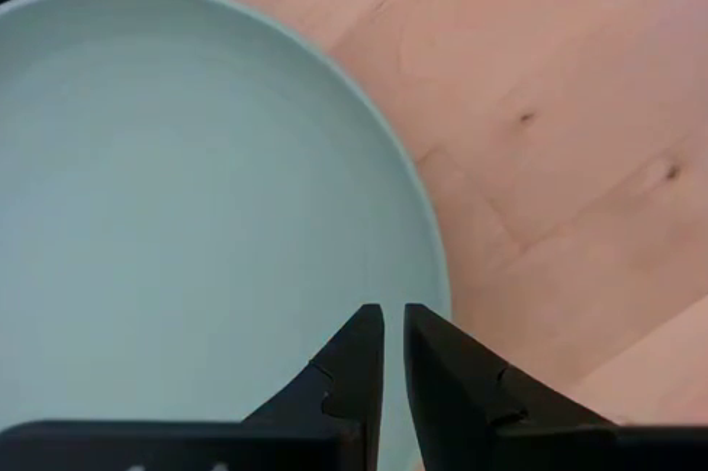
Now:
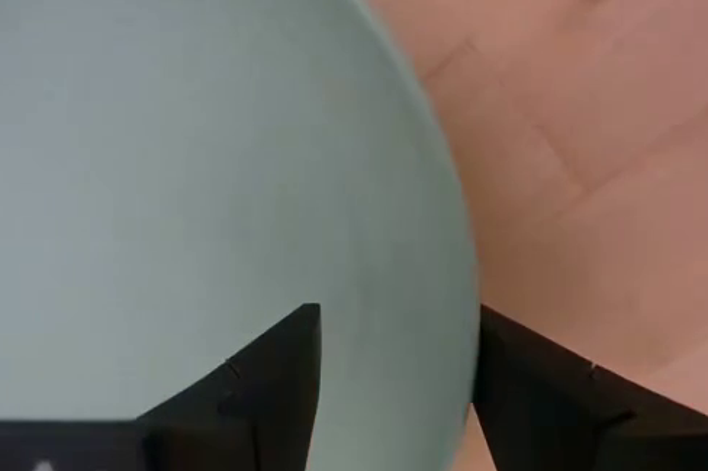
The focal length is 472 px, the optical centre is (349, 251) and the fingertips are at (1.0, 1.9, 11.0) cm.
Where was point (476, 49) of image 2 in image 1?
[446, 152]
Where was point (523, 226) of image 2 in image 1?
[481, 272]
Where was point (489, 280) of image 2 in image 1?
[458, 309]
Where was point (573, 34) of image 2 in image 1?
[512, 144]
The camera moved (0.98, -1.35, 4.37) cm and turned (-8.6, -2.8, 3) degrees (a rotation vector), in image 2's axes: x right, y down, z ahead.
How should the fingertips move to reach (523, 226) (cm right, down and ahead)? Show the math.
Match in image 1: (481, 272)
Lens distortion: small
Corrected for the turn = (481, 272) rotated by (8.6, 2.8, -3) degrees = (506, 193)
Parallax in y = 193 − 226 = -33 px
Pixels from centre = 193 − 251 = -58 px
Depth = (focal length × move down − pixels from centre × move ahead) / parallax = (472 × (-1.35) − (-58) × 4.37) / (-33) = (-637.2 − (-253.46)) / (-33) = -383.74 / (-33) = 11.6 cm
Right of the camera = (x − centre x) × depth / focal length = (523 − 349) × 11.6 / 472 = 4.3 cm
Down from the camera = (y − centre y) × depth / focal length = (226 − 251) × 11.6 / 472 = -0.6 cm
Offset = (right, down, depth) − fingertips = (4.3, -0.6, 11.6) − (1.0, 1.9, 11.0) = (3.3, -2.5, 0.6) cm
Would closing now pinch that exact spot? no
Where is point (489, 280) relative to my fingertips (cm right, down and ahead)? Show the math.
Match in image 1: (458, 309)
Lens distortion: small
Corrected for the turn = (458, 309) rotated by (8.6, 2.8, -3) degrees = (483, 232)
Parallax in y = 232 − 280 = -48 px
Pixels from centre = 232 − 251 = -19 px
Depth = (focal length × move down − pixels from centre × move ahead) / parallax = (472 × (-1.35) − (-19) × 4.37) / (-48) = (-637.2 − (-83.03)) / (-48) = -554.17 / (-48) = 11.5 cm
Right of the camera = (x − centre x) × depth / focal length = (489 − 349) × 11.5 / 472 = 3.4 cm
Down from the camera = (y − centre y) × depth / focal length = (280 − 251) × 11.5 / 472 = 0.7 cm
Offset = (right, down, depth) − fingertips = (3.4, 0.7, 11.5) − (1.0, 1.9, 11.0) = (2.4, -1.2, 0.5) cm
Would closing now pinch that exact spot? maybe
